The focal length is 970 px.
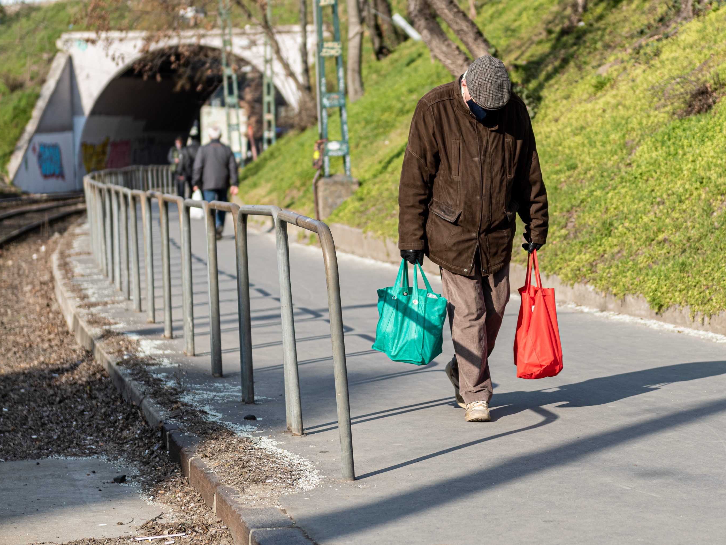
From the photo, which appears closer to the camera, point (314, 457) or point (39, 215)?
point (314, 457)

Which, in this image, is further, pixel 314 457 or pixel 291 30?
pixel 291 30

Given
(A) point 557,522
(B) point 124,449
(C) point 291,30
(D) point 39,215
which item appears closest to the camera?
(A) point 557,522

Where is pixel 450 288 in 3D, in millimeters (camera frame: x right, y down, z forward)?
(445, 80, 4972)

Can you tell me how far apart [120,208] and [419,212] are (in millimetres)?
6437

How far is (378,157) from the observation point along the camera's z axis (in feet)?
57.9

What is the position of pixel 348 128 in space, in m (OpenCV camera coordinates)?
(-0.32, -3.11, 20.99)

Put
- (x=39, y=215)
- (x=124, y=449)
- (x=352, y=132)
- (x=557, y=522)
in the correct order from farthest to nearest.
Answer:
(x=39, y=215) → (x=352, y=132) → (x=124, y=449) → (x=557, y=522)

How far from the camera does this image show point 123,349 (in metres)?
7.41

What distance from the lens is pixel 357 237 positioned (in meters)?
13.6

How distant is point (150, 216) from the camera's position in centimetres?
938

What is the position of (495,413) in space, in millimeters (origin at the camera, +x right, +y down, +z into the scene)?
(707, 755, 5224)

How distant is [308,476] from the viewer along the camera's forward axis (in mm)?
4190

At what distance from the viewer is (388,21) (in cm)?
2883

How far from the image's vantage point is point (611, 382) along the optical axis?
5.85 metres

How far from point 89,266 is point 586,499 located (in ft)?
34.9

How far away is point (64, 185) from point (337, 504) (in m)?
44.8

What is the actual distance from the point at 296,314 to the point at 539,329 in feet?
14.2

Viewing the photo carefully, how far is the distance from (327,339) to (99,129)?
1717 inches

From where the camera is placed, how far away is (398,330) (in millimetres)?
4744

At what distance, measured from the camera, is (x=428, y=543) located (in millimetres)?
3397

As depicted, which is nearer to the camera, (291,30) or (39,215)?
(39,215)

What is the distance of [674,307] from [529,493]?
160 inches
